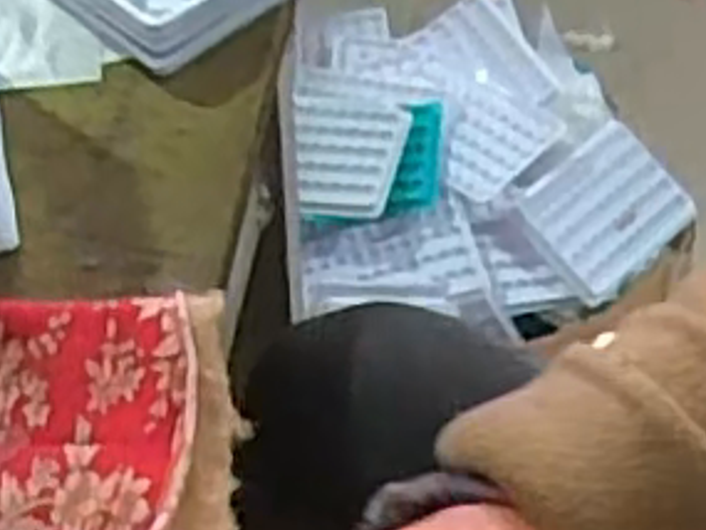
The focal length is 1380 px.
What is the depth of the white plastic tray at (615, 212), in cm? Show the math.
Opposite edges: (545, 263), (661, 163)
True span ≈ 10.8 cm
Span in the image = √((661 - 545)² + (263 - 163)²) = 153 px
Distance = focal length × true span / span in the image = 1380 × 10.8 / 153 = 97.4 cm
